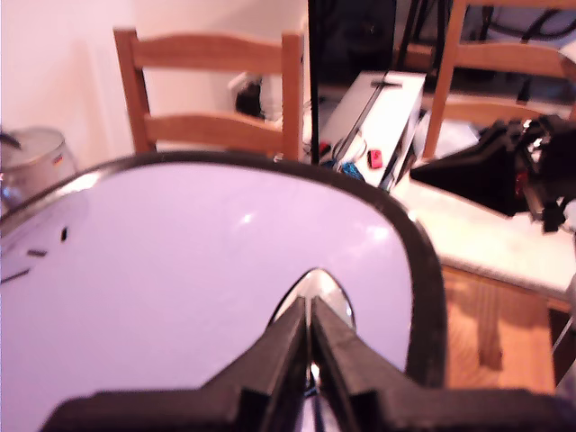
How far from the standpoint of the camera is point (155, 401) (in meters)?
0.06

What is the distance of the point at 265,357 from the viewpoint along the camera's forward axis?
0.09m

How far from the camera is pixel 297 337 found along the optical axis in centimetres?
10.3

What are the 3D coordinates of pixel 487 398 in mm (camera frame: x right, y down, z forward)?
(26, 25, 55)

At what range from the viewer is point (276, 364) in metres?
0.09

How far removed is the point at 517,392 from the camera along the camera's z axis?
0.183 ft

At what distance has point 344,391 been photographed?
7.8cm

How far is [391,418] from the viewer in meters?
0.05

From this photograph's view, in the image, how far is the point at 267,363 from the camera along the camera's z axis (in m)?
0.09

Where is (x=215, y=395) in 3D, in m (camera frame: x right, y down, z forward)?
(-0.011, 0.025, 0.058)

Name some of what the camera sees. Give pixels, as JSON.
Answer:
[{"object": "metal button", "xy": [316, 285]}]
